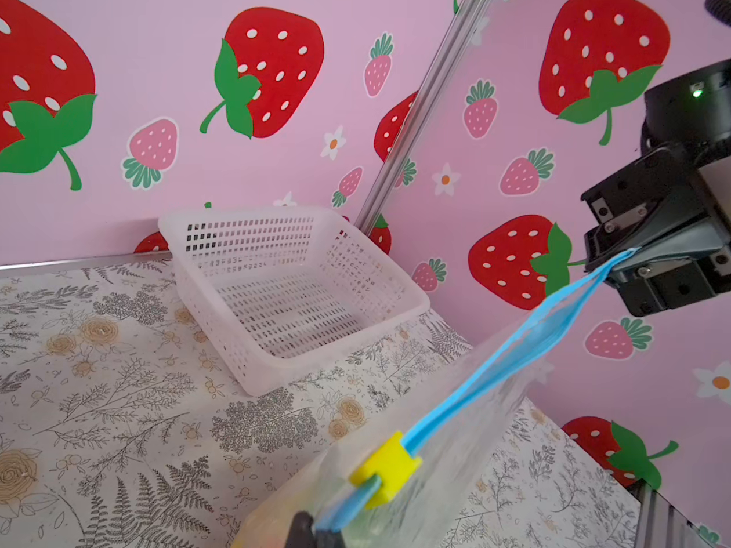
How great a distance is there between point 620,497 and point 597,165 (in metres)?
0.513

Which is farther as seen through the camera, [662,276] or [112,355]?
[112,355]

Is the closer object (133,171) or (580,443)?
(133,171)

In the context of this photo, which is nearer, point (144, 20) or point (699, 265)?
point (699, 265)

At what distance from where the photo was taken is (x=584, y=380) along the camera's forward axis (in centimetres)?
77.1

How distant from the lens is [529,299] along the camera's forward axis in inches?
31.90

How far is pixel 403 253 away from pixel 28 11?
0.758 m

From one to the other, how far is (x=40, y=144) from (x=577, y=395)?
0.921 m

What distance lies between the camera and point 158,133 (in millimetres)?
505

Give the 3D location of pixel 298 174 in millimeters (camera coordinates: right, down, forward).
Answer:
(-134, -174, 749)

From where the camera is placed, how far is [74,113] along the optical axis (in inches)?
16.59

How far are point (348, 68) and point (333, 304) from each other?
1.236 feet

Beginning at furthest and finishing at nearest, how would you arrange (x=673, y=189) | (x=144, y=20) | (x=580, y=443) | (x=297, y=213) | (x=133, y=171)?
(x=580, y=443)
(x=297, y=213)
(x=133, y=171)
(x=144, y=20)
(x=673, y=189)

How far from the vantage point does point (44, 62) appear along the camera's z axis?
37.9 centimetres

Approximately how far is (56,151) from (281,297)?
346 mm

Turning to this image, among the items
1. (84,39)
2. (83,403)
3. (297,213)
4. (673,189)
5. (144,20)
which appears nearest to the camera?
(673,189)

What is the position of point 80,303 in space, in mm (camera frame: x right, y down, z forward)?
(-350, 34, 436)

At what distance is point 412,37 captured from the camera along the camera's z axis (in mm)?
766

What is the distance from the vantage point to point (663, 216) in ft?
0.893

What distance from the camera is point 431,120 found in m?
0.890

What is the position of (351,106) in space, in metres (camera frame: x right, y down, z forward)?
(-0.032, -0.285, 0.751)

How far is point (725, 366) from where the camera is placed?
661 millimetres

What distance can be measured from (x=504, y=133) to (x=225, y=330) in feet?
2.124
